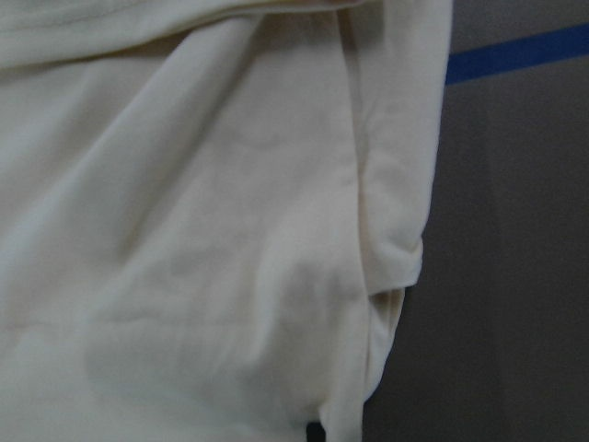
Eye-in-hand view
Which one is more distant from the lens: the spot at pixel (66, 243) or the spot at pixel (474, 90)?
The spot at pixel (66, 243)
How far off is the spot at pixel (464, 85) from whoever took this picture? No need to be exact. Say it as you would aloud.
Fifteen centimetres
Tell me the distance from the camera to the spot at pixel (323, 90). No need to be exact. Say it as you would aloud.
Sixteen centimetres
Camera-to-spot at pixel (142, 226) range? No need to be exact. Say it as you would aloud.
Seventeen centimetres
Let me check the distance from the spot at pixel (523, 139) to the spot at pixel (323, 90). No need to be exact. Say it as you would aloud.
Seven centimetres
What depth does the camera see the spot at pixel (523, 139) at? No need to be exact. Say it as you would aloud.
Fifteen centimetres
